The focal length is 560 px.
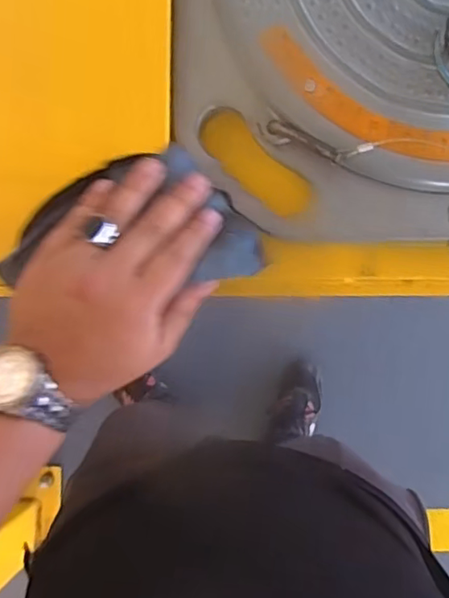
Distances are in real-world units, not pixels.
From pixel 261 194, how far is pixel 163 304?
0.129 meters

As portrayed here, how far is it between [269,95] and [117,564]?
15.41 inches

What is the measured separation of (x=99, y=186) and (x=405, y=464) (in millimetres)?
1451

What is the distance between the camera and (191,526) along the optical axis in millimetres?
497

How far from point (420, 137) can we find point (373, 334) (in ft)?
3.885

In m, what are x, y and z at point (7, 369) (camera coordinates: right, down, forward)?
(-0.128, 0.042, 0.358)

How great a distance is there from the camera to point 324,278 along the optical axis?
42.1 cm

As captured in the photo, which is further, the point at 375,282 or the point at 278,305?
the point at 278,305

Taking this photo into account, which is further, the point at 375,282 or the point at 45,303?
the point at 375,282

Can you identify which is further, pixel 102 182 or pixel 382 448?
pixel 382 448

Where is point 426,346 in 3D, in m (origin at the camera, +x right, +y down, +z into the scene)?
(0.554, 0.131, 1.470)

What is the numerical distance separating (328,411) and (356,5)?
1.311 meters

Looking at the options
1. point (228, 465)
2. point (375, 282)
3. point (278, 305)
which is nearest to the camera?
point (375, 282)

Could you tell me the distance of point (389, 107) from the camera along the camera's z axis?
36.3cm

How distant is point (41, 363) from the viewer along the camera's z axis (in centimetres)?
35.7

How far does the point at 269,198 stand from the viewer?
432 millimetres

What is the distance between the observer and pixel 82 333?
35.2 centimetres

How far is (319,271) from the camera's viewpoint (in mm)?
419

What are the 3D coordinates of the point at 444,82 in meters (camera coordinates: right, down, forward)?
(0.150, -0.148, 0.361)

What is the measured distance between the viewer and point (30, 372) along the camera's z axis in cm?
35.6

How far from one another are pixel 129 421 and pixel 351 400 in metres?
0.839

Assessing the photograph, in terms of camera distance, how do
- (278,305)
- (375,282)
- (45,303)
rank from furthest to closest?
(278,305) → (375,282) → (45,303)

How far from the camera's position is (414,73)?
0.362m
